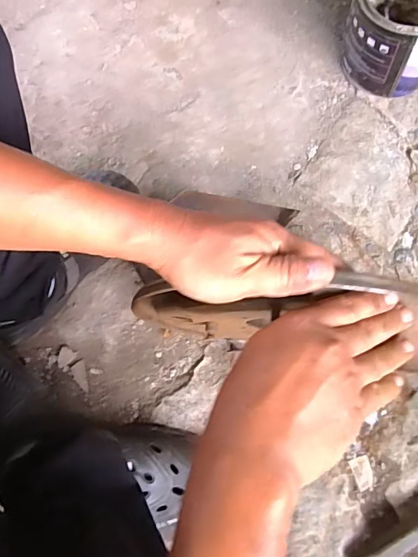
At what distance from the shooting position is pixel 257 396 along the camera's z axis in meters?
0.254

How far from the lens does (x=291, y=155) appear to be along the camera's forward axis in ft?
2.186

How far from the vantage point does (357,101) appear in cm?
66.0

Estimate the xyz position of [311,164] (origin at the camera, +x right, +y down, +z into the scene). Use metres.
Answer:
(0.162, -0.180, 0.655)

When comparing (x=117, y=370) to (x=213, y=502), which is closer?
(x=213, y=502)

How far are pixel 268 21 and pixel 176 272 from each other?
61.4cm

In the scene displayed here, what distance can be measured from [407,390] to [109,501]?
40.4 centimetres

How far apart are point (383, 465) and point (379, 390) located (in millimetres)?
377

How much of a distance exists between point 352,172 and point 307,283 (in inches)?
17.07

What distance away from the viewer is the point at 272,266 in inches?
10.82

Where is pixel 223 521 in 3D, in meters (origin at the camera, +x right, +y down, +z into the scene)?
(0.008, 0.112, 0.225)

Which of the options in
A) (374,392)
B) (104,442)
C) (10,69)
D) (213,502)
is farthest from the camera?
(104,442)

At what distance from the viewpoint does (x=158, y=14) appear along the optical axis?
0.694m

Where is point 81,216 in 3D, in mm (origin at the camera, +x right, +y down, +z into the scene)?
(-78, -39, 269)

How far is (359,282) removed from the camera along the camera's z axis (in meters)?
0.289

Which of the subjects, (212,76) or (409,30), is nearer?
(409,30)

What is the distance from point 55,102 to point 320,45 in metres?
0.453

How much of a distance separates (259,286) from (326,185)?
16.75 inches

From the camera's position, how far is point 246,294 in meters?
0.286

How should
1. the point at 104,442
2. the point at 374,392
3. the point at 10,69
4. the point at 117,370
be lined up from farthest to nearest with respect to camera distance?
the point at 117,370 > the point at 104,442 > the point at 10,69 > the point at 374,392

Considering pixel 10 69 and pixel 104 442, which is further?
pixel 104 442

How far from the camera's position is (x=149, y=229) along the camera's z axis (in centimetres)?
27.7

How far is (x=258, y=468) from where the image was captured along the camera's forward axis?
0.234m
